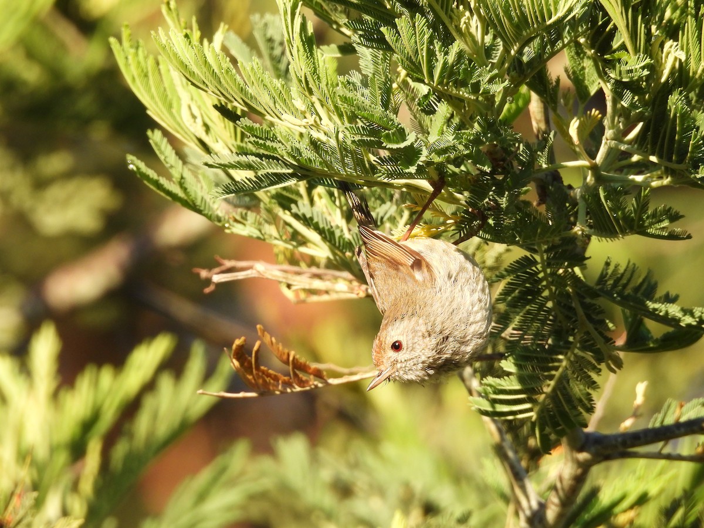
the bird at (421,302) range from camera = 406mm
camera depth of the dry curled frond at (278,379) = 334mm
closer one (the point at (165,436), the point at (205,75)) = the point at (205,75)
